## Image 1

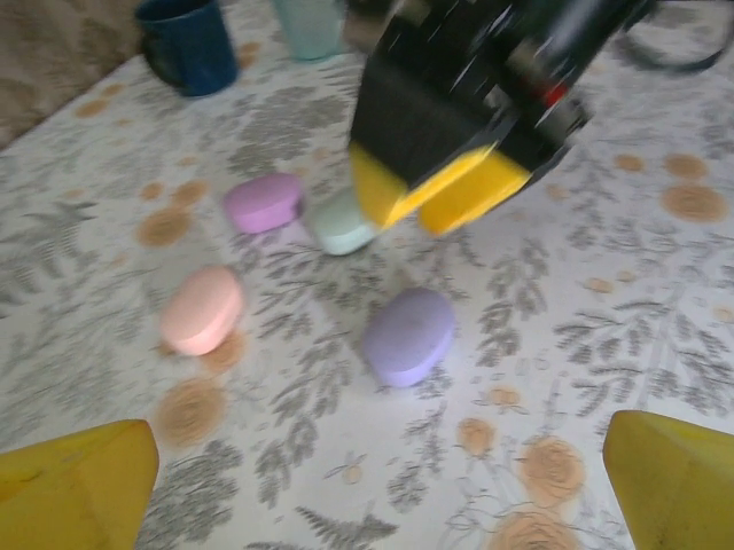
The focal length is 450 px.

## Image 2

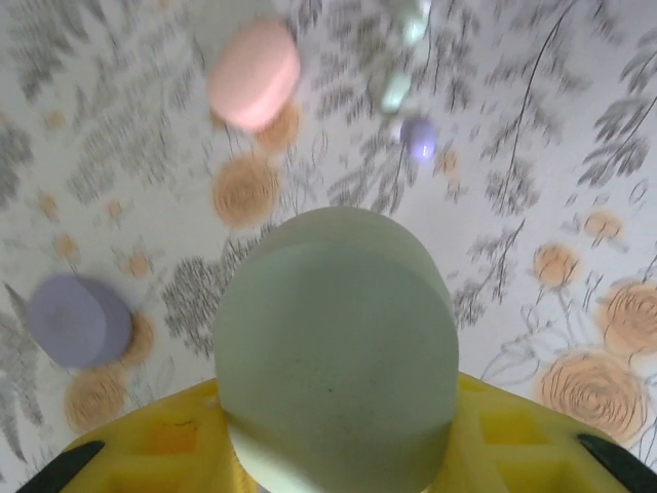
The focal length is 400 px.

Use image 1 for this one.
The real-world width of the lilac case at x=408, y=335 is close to 2.3 inches.
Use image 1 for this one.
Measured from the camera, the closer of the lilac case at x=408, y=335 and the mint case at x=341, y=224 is the lilac case.
